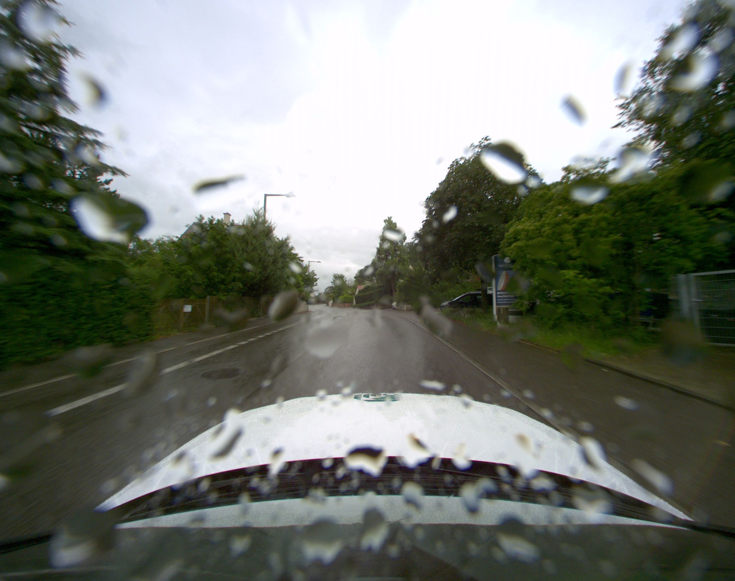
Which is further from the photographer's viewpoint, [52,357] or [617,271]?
[617,271]

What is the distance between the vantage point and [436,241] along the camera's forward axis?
54.9 feet

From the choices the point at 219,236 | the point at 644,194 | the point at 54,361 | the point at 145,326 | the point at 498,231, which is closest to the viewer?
the point at 54,361

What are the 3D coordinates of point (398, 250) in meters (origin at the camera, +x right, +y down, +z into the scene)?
(4.48, -6.59, 48.33)

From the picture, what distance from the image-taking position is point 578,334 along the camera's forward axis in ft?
21.6

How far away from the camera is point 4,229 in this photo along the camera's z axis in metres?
5.90

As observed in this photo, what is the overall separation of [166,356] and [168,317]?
12.3 ft

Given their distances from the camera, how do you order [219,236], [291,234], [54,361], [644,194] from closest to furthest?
1. [54,361]
2. [644,194]
3. [219,236]
4. [291,234]

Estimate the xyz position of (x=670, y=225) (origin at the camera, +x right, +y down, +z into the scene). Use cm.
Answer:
(750, -156, 694)

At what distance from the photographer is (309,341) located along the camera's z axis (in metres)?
8.57

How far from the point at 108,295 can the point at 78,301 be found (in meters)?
0.65

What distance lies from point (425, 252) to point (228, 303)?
11504 millimetres

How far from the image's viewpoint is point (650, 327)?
31.7ft

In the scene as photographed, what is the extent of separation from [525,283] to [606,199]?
289cm

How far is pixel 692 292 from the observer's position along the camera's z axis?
635 cm

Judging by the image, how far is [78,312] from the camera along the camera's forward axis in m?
6.47

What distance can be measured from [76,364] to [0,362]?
52.3 inches

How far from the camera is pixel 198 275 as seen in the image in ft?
40.7

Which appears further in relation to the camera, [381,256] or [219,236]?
[381,256]

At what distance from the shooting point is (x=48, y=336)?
230 inches

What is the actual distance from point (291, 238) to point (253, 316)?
5.30m

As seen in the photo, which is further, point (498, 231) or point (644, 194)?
point (498, 231)

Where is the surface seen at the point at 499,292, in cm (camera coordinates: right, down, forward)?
(536, 17, 1162)
